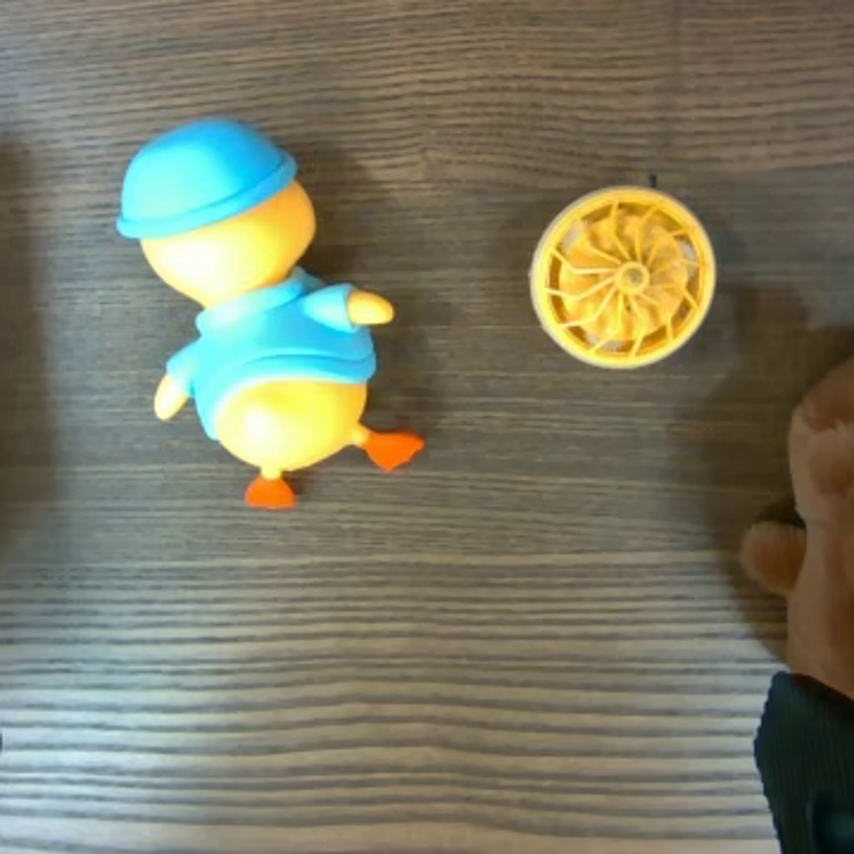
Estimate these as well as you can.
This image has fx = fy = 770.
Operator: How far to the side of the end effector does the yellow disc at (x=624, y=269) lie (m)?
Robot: right 0.067 meters
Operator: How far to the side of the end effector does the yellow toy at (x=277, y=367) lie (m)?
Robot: left 0.030 meters
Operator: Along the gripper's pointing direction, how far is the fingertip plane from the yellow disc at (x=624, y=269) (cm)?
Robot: 14.4 centimeters
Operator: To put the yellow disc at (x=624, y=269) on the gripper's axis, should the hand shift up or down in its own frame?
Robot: up
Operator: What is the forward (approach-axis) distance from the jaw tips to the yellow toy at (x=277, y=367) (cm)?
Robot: 12.7 centimeters
